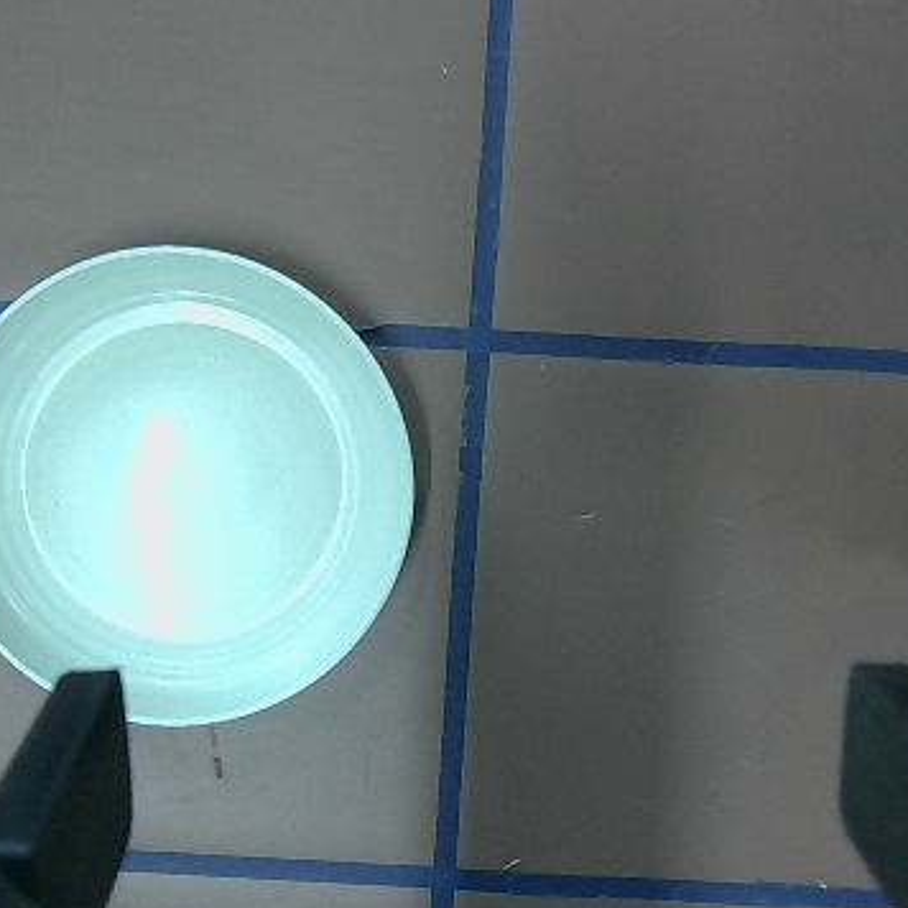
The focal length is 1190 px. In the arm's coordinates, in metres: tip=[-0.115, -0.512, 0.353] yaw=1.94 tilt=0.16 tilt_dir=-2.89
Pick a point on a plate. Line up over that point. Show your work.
Plate: at (169, 465)
Where the gripper would land: (430, 458)
Offset right in the picture ~ -0.111 m
Offset up in the picture ~ -0.001 m
Picture right, in the arm's axes = (cos(yaw), sin(yaw)) = (cos(1.94), sin(1.94)) = (-0.361, 0.933)
Picture up, in the arm's axes = (-sin(yaw), cos(yaw)) = (-0.933, -0.361)
Move = offset right * picture right + offset up * picture up = -0.111 * (-0.361, 0.933) + (-0.001) * (-0.933, -0.361) = (0.041, -0.103) m
Target = tip + move = (-0.115, -0.512) + (0.041, -0.103) = (-0.074, -0.615) m
Distance to move = sqrt(0.041**2 + (-0.103)**2) = 0.111 m
Lined up before moving (within 0.02 m)? 0.111 >= 0.02, so no
